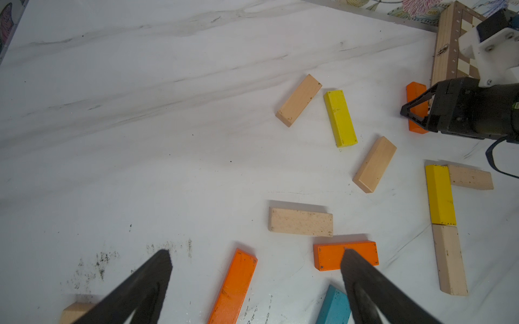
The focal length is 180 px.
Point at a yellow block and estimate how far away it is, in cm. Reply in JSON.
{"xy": [343, 130], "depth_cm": 28.7}
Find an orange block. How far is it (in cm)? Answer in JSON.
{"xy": [231, 297], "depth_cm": 21.1}
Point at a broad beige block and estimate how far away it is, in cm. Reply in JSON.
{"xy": [287, 220], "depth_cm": 24.2}
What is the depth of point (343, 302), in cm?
23.0
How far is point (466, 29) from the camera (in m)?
0.367
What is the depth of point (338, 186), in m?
0.280
